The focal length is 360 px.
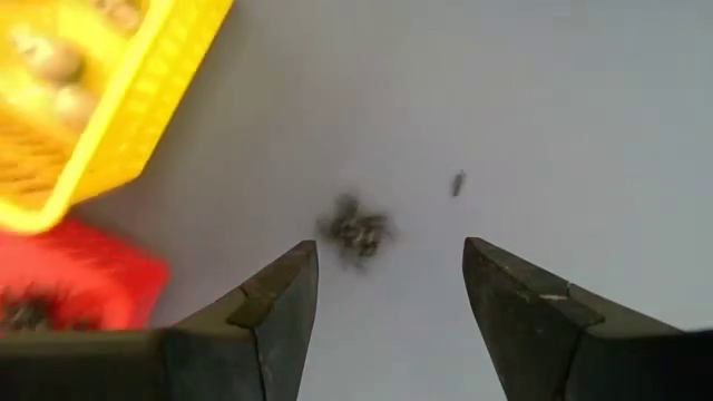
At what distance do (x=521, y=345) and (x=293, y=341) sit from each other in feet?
0.160

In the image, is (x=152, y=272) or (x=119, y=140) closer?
(x=119, y=140)

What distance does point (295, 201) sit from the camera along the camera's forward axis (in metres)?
0.155

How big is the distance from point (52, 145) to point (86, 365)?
0.147 m

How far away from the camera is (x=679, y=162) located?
0.162 m

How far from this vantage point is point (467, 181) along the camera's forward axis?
0.158 m

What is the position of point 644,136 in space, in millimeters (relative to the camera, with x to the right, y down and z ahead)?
(130, -29, 161)

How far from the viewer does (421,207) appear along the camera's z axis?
0.518ft

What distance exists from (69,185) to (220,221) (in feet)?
0.207

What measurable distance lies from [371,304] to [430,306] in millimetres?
26

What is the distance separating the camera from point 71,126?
139mm

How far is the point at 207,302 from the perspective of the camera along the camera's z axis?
0.509ft

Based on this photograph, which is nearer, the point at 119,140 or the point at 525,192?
the point at 119,140

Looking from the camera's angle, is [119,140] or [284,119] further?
[284,119]

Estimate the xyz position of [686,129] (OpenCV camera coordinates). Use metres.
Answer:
(0.150, -0.032, 0.162)

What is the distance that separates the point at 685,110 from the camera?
0.531 ft

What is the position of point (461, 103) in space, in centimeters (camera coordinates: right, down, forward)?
(4.7, -4.2, 15.7)

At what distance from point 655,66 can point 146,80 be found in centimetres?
20.5

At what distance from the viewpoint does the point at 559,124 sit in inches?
6.28

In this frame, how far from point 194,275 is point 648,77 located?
21.8 cm

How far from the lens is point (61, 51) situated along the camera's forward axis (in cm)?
13.7
